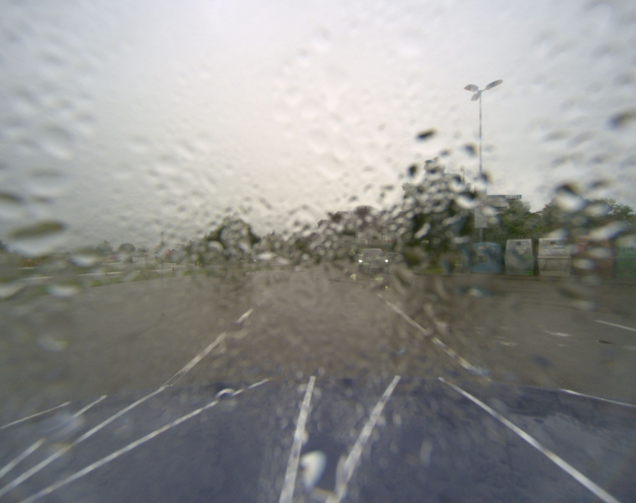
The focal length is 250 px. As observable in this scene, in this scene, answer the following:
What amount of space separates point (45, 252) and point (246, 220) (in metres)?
48.5

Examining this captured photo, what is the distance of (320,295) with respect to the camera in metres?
8.84

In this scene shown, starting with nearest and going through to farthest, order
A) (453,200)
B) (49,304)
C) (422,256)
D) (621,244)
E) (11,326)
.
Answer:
(11,326) → (49,304) → (621,244) → (453,200) → (422,256)

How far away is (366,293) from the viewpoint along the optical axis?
30.3ft

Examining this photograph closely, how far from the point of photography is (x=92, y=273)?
26239 mm

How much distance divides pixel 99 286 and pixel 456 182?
2077cm

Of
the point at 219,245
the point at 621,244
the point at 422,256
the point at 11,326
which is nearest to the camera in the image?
the point at 11,326

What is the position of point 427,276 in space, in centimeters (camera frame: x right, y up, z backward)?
(599, -137, -1389)

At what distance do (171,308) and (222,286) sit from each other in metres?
4.18

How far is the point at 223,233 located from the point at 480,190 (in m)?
20.6

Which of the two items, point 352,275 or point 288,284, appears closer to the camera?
point 288,284

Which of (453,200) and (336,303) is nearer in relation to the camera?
(336,303)

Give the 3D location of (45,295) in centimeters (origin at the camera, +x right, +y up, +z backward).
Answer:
(-1042, -167, -942)

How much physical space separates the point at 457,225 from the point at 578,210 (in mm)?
41922

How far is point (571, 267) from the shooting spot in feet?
34.3

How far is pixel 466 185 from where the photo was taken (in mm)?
17741

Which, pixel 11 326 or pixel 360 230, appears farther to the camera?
pixel 360 230

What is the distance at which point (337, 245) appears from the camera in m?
46.9

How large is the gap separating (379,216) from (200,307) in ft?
208

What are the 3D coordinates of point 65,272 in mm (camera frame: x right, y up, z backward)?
(-25537, -2167, -24947)

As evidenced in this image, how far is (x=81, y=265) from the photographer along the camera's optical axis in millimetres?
29180

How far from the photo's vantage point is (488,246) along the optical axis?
12682 millimetres

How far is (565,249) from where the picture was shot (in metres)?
10.6
